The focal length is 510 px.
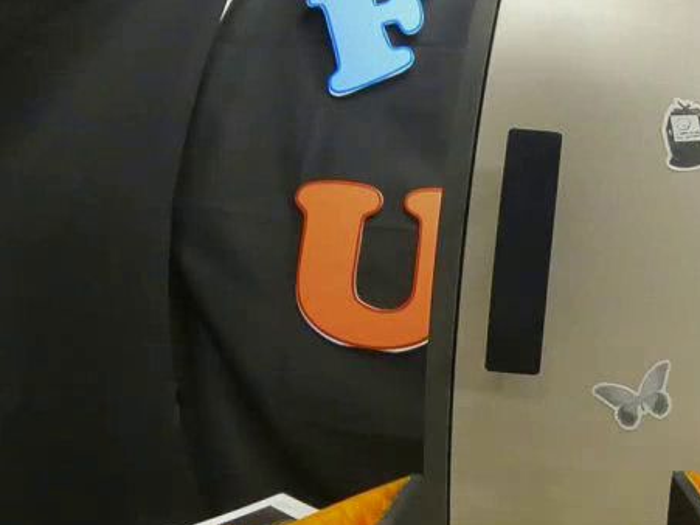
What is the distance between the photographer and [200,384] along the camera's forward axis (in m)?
0.865

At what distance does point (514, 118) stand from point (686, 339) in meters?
0.173

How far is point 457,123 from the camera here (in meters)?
0.273

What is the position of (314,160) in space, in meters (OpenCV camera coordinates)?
(-0.067, -0.186, 0.819)

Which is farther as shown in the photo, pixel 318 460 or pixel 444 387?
pixel 318 460

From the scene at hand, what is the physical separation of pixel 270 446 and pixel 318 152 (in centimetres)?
55.7

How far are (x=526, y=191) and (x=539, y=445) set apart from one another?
16.1 centimetres

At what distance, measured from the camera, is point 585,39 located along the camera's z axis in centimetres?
24.7

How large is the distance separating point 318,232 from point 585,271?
582 millimetres

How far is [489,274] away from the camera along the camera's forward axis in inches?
10.17

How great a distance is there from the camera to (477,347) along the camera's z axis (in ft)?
0.863

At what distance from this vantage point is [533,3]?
26.0cm

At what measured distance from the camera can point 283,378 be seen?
2.617 feet

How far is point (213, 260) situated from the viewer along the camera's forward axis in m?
0.852

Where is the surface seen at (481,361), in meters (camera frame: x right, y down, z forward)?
(0.070, 0.062, 0.262)

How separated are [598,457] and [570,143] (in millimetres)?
206

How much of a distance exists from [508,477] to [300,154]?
0.689m

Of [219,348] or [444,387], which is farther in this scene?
[219,348]

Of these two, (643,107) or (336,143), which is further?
(336,143)

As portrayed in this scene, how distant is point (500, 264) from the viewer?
0.233 metres

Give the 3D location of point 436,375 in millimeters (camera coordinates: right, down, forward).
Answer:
(47, 72, 274)
